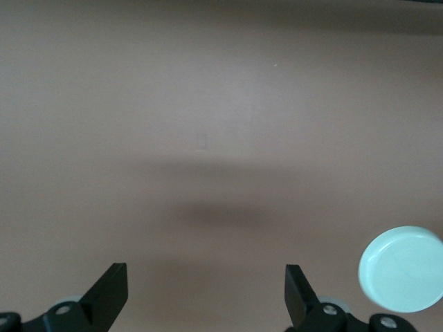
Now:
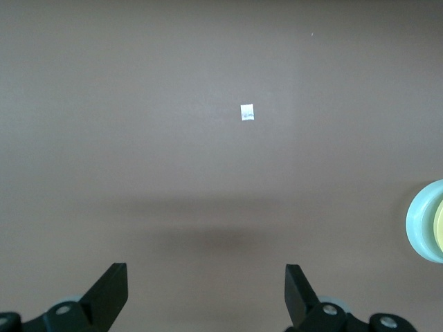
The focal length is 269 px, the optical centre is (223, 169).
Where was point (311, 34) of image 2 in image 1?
[275, 66]
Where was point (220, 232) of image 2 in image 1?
[168, 260]
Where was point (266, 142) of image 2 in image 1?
[220, 176]
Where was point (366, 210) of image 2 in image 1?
[319, 252]
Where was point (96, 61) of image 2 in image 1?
[49, 83]
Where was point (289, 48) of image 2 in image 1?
[250, 80]
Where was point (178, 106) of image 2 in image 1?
[131, 134]
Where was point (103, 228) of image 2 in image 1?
[54, 248]
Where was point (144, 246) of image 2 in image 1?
[93, 268]
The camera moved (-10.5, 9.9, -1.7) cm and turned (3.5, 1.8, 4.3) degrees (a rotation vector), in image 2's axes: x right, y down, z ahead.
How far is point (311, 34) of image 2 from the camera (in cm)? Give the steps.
In image 1: (275, 66)
Lens distortion: small
With the camera's turn undone = (275, 66) rotated by (-3.5, -1.8, -4.3) degrees = (258, 82)
Disparity in x = 258 − 311 = -53 px
Pixels from centre = 258 − 223 = 35 px
Depth = (focal length × move right − pixels from centre × move ahead) ÷ disparity = (269 × (-10.5) − 35 × (-1.7)) ÷ (-53) = (-2824.5 − (-59.5)) ÷ (-53) = -2765 ÷ (-53) = 52.2 cm
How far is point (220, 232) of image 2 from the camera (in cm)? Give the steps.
In image 1: (168, 260)
Lens distortion: small
With the camera's turn undone = (168, 260) rotated by (-3.5, -1.8, -4.3) degrees = (166, 284)
Disparity in x = 166 − 220 = -54 px
Pixels from centre = 166 − 223 = -57 px
Depth = (focal length × move right − pixels from centre × move ahead) ÷ disparity = (269 × (-10.5) − (-57) × (-1.7)) ÷ (-54) = (-2824.5 − 96.9) ÷ (-54) = -2921.4 ÷ (-54) = 54.1 cm
